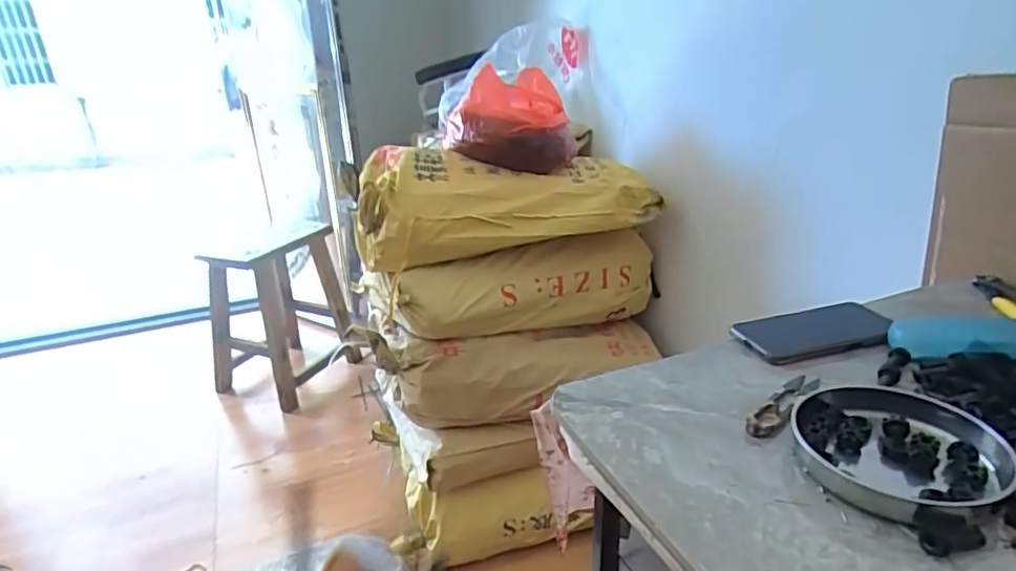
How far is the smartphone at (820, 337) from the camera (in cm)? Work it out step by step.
Edges: (748, 346), (889, 319)
Actual size across the view ≈ 15.4 cm
Apparent size = √((889 − 748)² + (346 − 319)²) = 144 px
Focal length ≈ 600 px
Depth = focal length × actual size ÷ apparent size = 600 × 15.4 ÷ 144 = 64.2 cm
